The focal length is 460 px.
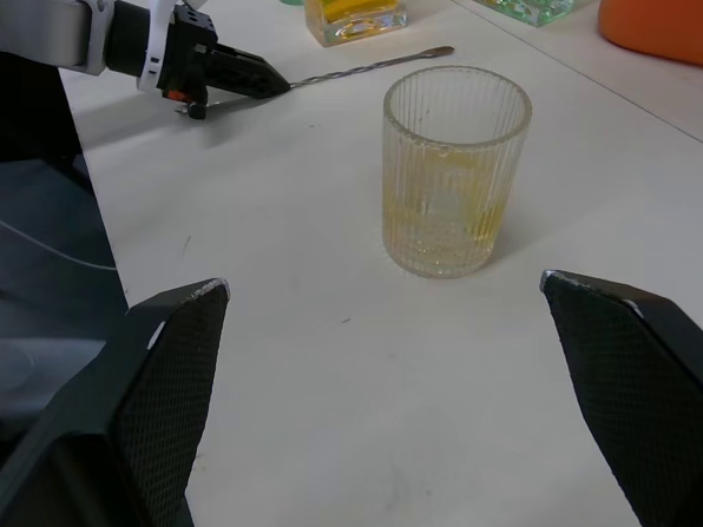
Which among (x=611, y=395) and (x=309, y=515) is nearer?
(x=611, y=395)

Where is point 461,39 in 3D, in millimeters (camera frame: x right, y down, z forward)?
(106, -217, 443)

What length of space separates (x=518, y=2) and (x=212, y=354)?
0.493 meters

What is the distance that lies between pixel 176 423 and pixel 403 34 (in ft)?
1.520

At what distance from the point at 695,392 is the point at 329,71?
40.5 cm

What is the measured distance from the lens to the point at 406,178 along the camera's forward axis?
0.742 feet

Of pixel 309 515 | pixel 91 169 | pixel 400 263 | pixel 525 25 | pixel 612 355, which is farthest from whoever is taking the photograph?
pixel 525 25

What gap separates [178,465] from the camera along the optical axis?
0.073 metres

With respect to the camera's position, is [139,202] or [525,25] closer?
[139,202]

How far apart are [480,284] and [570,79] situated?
24.0 cm

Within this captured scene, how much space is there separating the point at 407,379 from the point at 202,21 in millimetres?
282

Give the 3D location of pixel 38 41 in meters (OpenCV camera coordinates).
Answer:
(-0.208, -0.147, 0.294)

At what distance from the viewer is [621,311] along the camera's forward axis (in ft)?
0.255

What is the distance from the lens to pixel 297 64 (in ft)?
1.385

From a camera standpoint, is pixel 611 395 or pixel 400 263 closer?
pixel 611 395

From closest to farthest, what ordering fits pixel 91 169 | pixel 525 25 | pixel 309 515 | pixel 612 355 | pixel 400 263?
pixel 612 355 → pixel 309 515 → pixel 400 263 → pixel 91 169 → pixel 525 25

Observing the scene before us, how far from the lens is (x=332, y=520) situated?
0.192m

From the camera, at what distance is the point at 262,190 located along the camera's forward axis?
1.042 ft

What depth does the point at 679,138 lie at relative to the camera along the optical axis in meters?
0.338

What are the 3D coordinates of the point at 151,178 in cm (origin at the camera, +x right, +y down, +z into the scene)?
(-14.5, -6.2, 32.8)

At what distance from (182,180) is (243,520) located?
0.226 meters

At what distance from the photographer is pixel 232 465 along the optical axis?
0.676ft

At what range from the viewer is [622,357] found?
7.8cm
